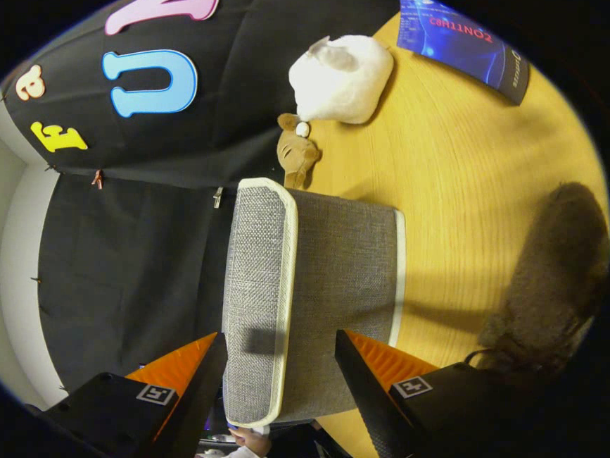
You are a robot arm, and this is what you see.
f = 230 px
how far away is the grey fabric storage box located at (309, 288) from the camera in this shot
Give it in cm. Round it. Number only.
18
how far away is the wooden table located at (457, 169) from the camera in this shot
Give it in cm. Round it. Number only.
18
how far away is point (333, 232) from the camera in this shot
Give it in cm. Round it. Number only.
20
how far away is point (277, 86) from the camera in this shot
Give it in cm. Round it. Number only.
52
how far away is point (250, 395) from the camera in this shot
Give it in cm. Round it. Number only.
13
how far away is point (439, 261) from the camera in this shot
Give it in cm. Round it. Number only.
19
